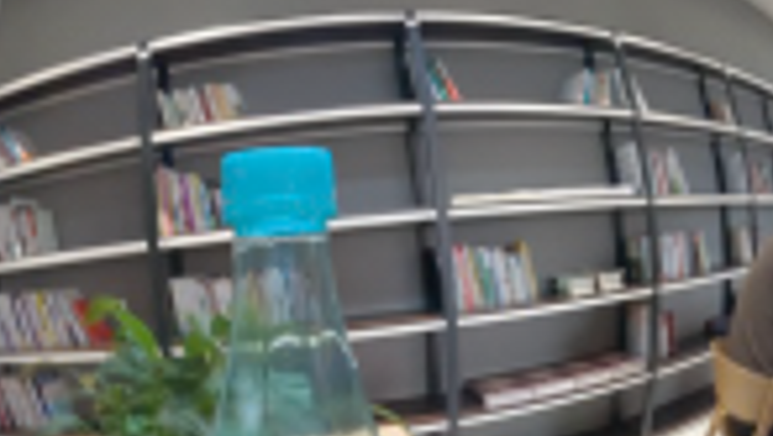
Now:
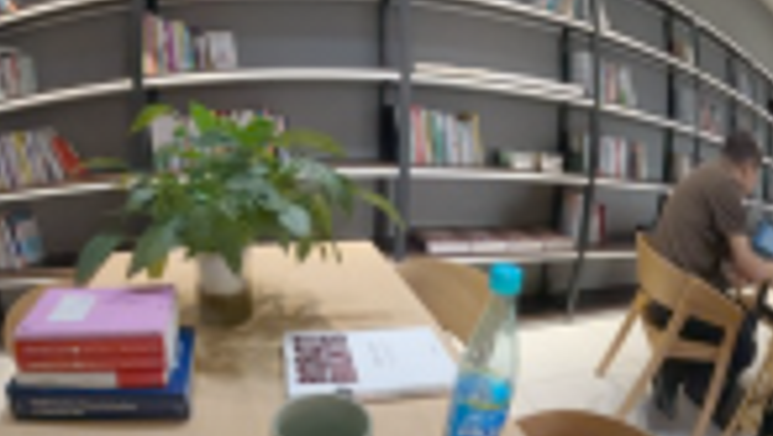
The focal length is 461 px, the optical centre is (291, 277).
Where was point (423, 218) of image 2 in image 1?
[478, 367]
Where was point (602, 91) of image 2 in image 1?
[653, 184]
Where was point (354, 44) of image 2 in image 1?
[386, 183]
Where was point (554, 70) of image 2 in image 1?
[601, 173]
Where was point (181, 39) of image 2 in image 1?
[197, 193]
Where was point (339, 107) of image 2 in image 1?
[375, 256]
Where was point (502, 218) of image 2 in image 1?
[564, 352]
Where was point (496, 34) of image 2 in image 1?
[535, 145]
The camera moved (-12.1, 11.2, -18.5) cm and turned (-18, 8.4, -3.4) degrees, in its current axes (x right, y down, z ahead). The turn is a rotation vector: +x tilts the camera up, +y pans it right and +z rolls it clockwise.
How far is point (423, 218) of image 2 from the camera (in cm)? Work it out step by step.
Same point in image 1: (478, 367)
Lens distortion: too large to triangulate
Depth by eye ≈ 231.0 cm
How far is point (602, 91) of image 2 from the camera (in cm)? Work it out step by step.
Same point in image 1: (653, 184)
Lens distortion: too large to triangulate
Depth by eye ≈ 187.5 cm
